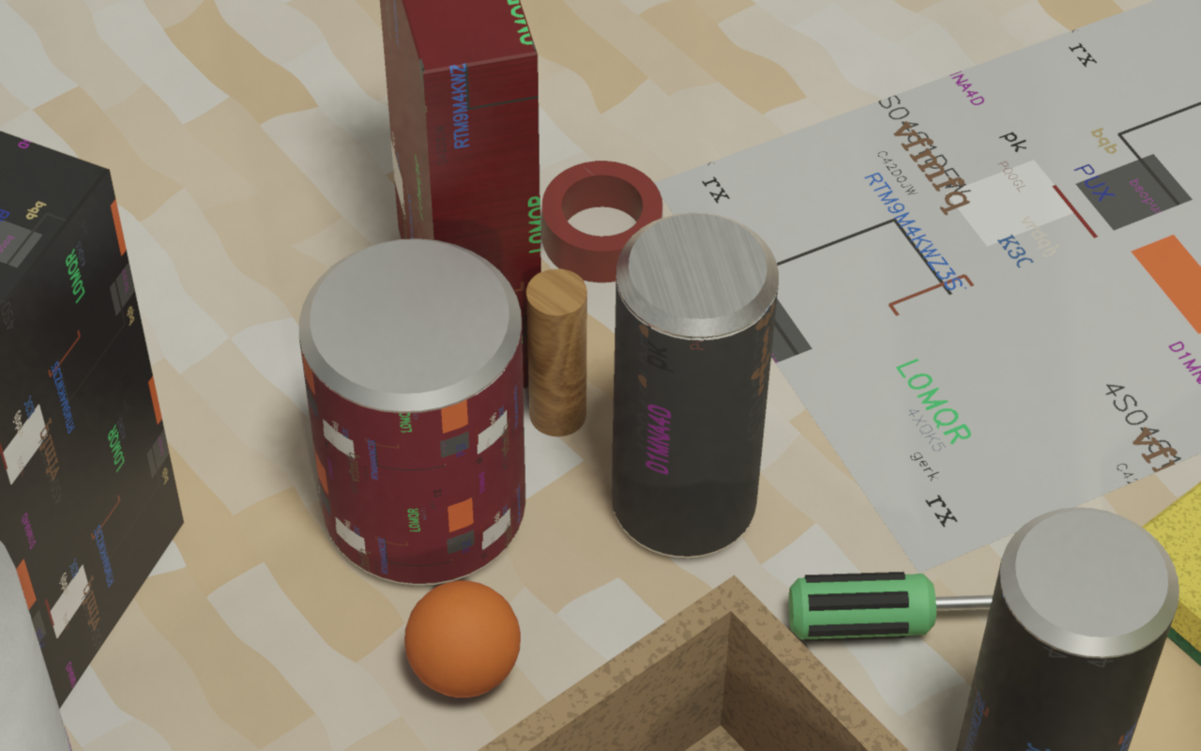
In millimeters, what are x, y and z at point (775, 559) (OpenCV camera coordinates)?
(63, 66, 915)

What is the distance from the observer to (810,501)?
3.056 feet

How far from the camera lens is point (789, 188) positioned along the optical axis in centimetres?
102.6

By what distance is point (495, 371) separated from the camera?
0.832 metres

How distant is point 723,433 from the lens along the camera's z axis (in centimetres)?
85.5

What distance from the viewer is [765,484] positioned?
93.6cm

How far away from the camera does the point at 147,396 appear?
856mm

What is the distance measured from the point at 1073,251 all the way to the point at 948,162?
0.066 metres

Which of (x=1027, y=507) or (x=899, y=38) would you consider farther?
(x=899, y=38)

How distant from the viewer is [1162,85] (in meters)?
1.064

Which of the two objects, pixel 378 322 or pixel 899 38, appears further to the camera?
pixel 899 38

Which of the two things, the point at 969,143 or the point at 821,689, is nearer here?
the point at 821,689

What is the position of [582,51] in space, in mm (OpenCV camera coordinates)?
(-8, -137, 1074)

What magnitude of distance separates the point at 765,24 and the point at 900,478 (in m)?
0.241

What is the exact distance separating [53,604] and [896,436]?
1.035 ft

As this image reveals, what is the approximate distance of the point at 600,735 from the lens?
80.9 cm

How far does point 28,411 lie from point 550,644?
0.696 feet
